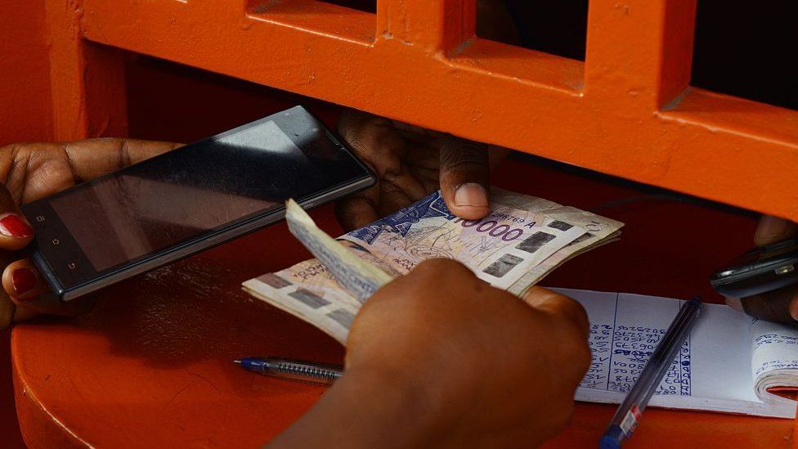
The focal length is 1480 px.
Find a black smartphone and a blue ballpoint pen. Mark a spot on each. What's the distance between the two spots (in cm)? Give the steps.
Black smartphone: at (188, 199), depth ≈ 61.9 cm
Blue ballpoint pen: at (651, 376), depth ≈ 57.3 cm
Offset across the image ≈ 19.8 cm
Depth offset = 61.9 − 57.3 = 4.6 cm
Distance = √(offset across the image² + depth offset²) = √(19.8² + 4.6²) = 20.3 cm
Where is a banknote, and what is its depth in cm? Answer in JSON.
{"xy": [423, 238], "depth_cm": 60.3}
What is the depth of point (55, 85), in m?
0.694
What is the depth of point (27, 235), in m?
0.590
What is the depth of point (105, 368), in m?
0.581
